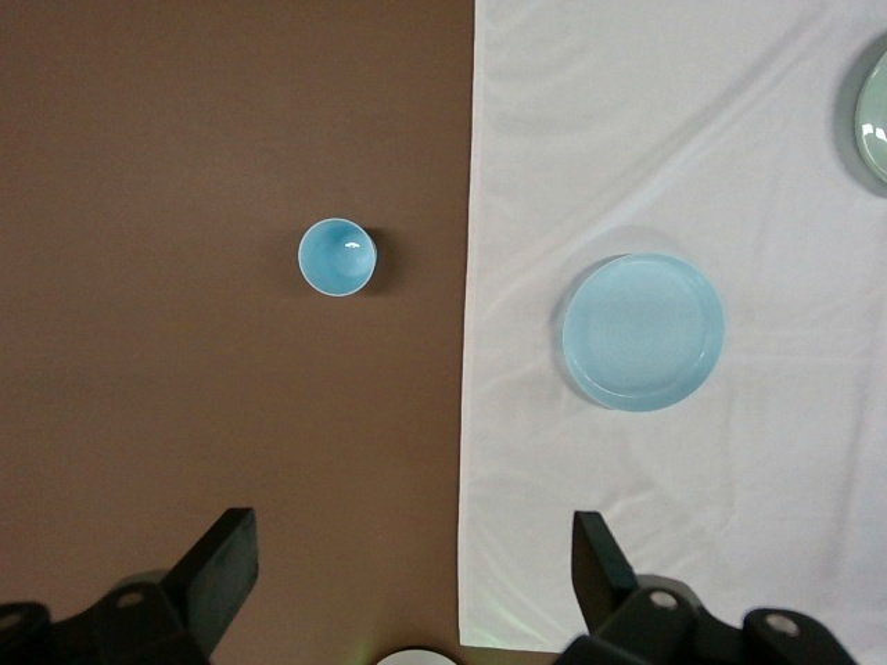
comparing the blue cup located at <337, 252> and the blue plate located at <645, 319>, the one that's actually smaller is the blue cup.
If the robot picked up the blue plate located at <645, 319>, it would carry it to the blue cup by moving it to the left in the frame.
